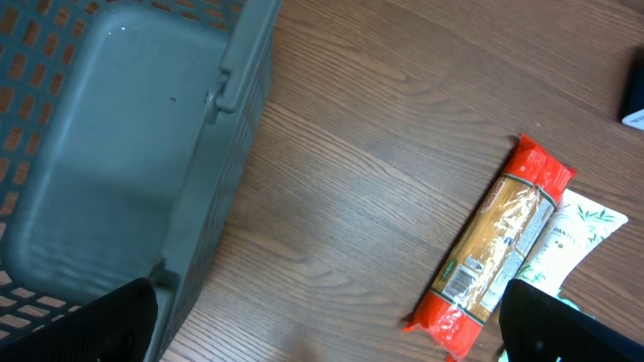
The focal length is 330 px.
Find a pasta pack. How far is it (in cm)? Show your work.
Location: (488, 254)
Edges: (435, 341), (549, 154)
Apparent size = sqrt((549 - 435)**2 + (341 - 154)**2) = 219 px
Physical size ~ 28.0 cm
Distance from the camera = focal length * physical size / apparent size = 330 * 28.0 / 219 = 42.2 cm
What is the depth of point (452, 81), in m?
0.457
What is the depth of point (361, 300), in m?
0.433
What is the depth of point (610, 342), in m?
0.061
